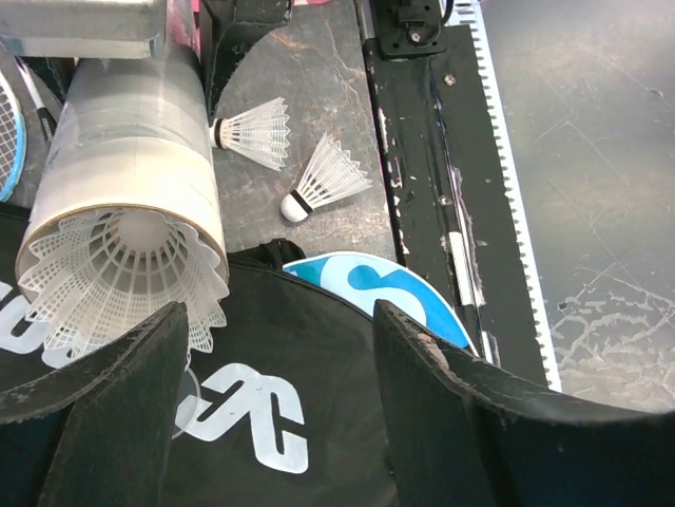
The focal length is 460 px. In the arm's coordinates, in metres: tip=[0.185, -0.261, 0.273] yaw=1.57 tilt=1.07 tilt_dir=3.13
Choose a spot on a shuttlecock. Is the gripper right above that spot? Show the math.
Shuttlecock: pixel (334, 180)
Where the gripper would land: (275, 330)
Error right in the image ≈ 0.053 m
Error up in the image ≈ 0.128 m
Image right, in the arm's axes = (cos(yaw), sin(yaw)) = (cos(1.57), sin(1.57)) = (0.001, 1.000)
Image up, in the arm's axes = (-sin(yaw), cos(yaw)) = (-1.000, 0.001)
Move = error right × image right + error up × image up = 0.053 × (0.001, 1.000) + 0.128 × (-1.000, 0.001) = (-0.128, 0.053) m
Goal = tip + move = (0.185, -0.261) + (-0.128, 0.053) = (0.057, -0.208) m
Distance to move = √((-0.128)² + 0.053²) = 0.139 m
Lined up (within 0.02 m)? 0.139 ≥ 0.02, so no
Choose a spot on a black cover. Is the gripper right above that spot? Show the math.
Black cover: pixel (294, 340)
Where the gripper would land: (275, 330)
Error right in the image ≈ 0.016 m
Error up in the image ≈ -0.008 m
Image right, in the arm's axes = (cos(yaw), sin(yaw)) = (cos(1.57), sin(1.57)) = (0.001, 1.000)
Image up, in the arm's axes = (-sin(yaw), cos(yaw)) = (-1.000, 0.001)
Move = error right × image right + error up × image up = 0.016 × (0.001, 1.000) + (-0.008) × (-1.000, 0.001) = (0.008, 0.016) m
Goal = tip + move = (0.185, -0.261) + (0.008, 0.016) = (0.193, -0.245) m
Distance to move = √(0.008² + 0.016²) = 0.018 m
Lined up (within 0.02 m)? 0.018 < 0.02, so yes
